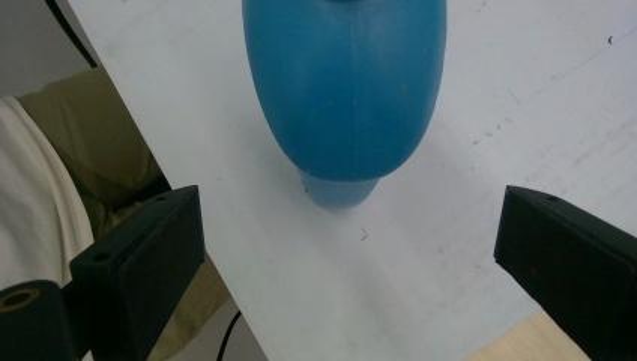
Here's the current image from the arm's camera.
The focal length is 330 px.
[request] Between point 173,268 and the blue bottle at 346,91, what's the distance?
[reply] Looks like 2.3 inches.
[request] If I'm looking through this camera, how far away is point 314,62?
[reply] That's 2.9 inches.
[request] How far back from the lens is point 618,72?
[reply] That's 9.5 inches.
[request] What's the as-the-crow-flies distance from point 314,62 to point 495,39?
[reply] Roughly 9.3 inches in a straight line.
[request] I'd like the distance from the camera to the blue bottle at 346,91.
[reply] It's 3.0 inches away.
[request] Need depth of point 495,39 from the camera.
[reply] Roughly 9.8 inches.
